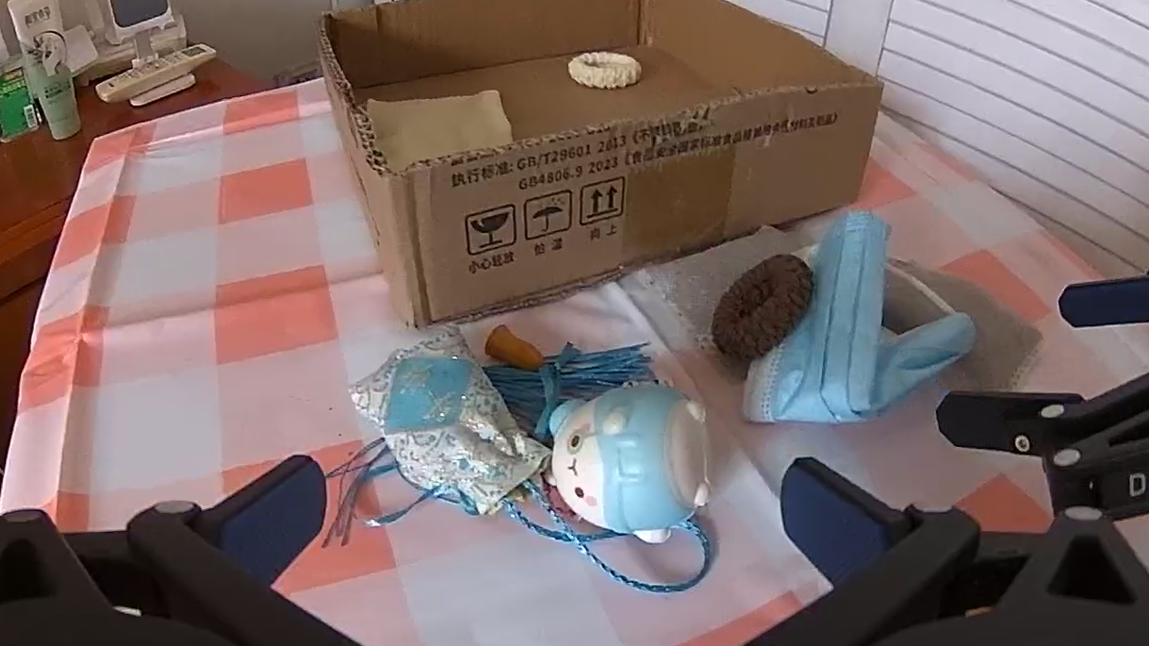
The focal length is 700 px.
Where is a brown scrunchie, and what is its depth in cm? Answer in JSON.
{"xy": [768, 299], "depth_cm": 27.9}
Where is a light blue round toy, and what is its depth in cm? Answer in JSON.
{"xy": [627, 453], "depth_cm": 19.7}
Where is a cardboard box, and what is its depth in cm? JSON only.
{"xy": [742, 124], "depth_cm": 29.5}
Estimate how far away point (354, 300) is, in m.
0.309
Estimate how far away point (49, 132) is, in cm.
58.4
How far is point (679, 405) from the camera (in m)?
0.206
